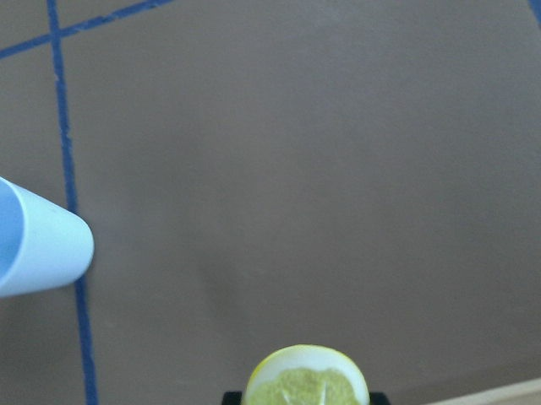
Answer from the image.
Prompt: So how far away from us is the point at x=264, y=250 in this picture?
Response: 28.9 centimeters

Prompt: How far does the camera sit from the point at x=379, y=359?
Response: 26.2 centimeters

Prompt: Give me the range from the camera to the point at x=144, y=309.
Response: 29.4 centimeters

